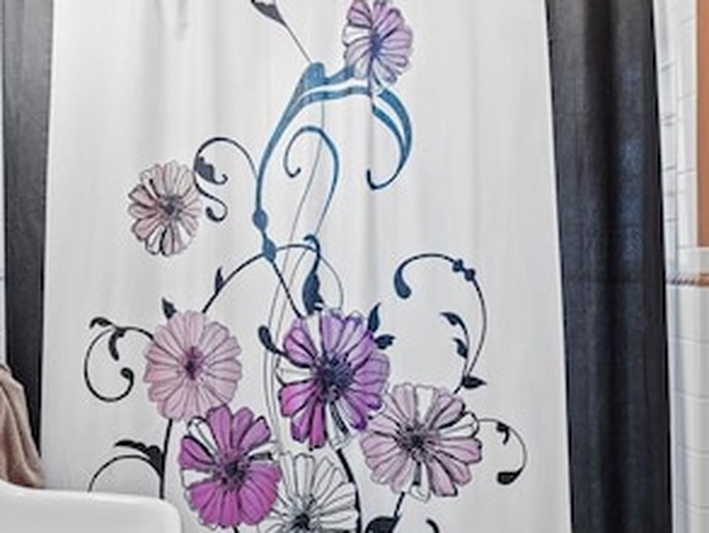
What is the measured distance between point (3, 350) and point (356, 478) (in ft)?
2.53

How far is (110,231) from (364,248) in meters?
0.52

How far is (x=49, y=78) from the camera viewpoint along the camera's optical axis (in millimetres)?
1600

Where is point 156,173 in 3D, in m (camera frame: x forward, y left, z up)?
(1.62, 0.41, 0.19)

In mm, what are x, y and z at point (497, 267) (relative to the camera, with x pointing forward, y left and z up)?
(1720, -285, -2)

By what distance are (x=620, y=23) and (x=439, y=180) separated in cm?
51

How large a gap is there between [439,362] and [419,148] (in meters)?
0.44

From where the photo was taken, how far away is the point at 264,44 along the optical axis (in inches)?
64.9

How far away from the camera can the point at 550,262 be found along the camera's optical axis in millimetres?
1741

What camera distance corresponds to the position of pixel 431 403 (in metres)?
1.69

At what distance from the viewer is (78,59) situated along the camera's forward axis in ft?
5.27

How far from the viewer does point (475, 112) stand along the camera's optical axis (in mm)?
1717

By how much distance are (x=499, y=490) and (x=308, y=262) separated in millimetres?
607

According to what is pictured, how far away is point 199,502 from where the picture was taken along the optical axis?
5.32 ft

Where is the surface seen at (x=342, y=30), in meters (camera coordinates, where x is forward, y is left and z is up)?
(1.67, 0.03, 0.48)

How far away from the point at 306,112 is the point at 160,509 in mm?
819

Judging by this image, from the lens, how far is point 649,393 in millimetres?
1766

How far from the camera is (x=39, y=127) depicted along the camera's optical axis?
1602mm
